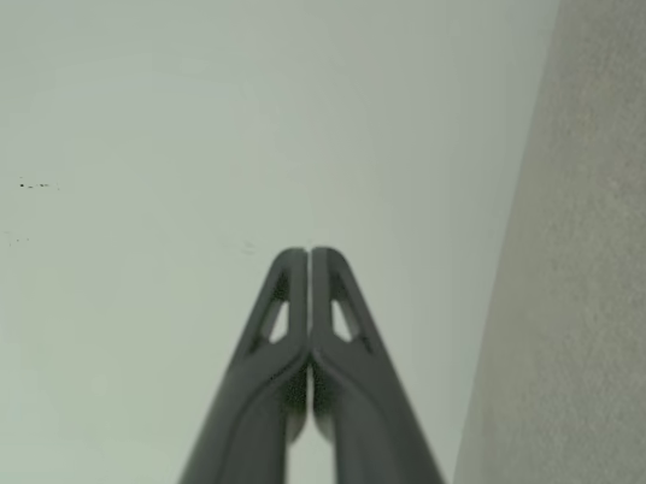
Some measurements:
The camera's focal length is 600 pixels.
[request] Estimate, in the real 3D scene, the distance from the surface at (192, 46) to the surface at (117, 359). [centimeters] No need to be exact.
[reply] The estimated distance from the surface at (117, 359) to the surface at (192, 46) is 33 centimeters.
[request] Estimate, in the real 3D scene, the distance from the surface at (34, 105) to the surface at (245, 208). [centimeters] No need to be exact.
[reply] The estimated distance from the surface at (245, 208) to the surface at (34, 105) is 19 centimeters.
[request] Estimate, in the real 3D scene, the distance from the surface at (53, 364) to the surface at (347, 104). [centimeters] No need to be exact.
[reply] The estimated distance from the surface at (347, 104) to the surface at (53, 364) is 40 centimeters.
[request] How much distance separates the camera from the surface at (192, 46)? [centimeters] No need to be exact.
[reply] The estimated depth of the surface at (192, 46) from the camera is 44 centimeters.
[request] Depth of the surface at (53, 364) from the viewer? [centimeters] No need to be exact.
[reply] From the viewpoint of this photo, the surface at (53, 364) is 59 centimeters away.
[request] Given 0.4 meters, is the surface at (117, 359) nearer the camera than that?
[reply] no
